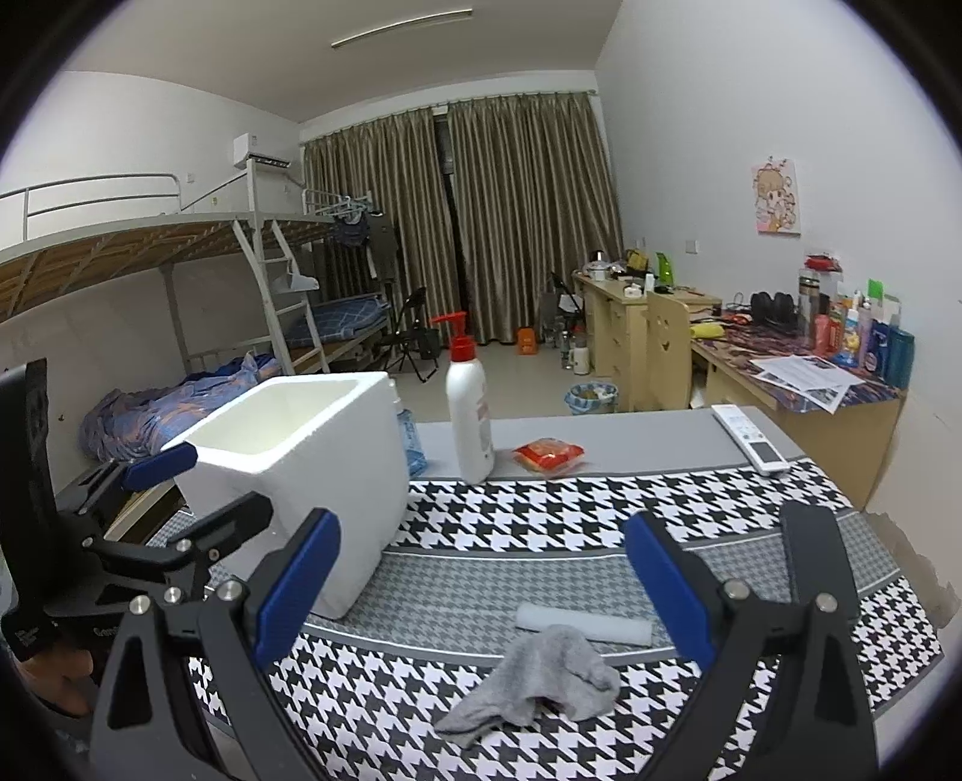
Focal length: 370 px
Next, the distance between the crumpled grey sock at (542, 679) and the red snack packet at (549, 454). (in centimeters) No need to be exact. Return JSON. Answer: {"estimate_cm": 28}
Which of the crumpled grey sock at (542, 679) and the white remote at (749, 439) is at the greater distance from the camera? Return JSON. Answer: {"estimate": "white remote"}
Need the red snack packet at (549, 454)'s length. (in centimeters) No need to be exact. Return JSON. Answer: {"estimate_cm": 8}
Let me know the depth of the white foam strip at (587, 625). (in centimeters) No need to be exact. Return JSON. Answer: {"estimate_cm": 23}
